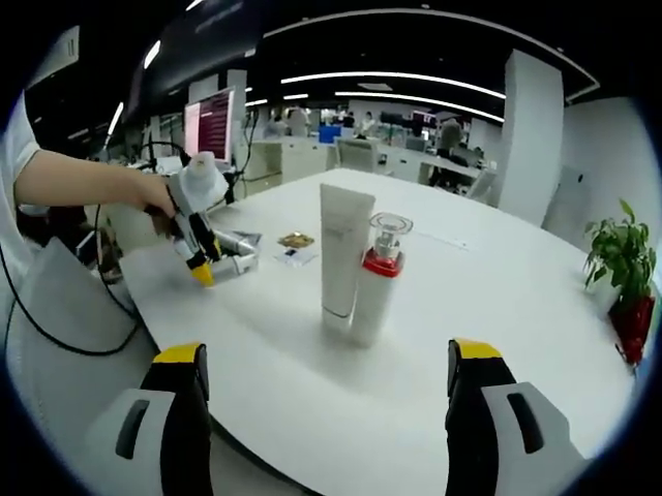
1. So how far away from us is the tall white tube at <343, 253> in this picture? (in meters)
Looks like 0.228m.
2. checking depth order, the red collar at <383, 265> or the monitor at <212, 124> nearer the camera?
That would be the red collar.
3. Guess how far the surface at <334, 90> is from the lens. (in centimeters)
485.6cm, roughly.
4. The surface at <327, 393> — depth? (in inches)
Depth: 8.2in.
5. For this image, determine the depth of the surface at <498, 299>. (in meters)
I'd say 0.335m.
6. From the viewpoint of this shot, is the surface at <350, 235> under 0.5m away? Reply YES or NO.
YES
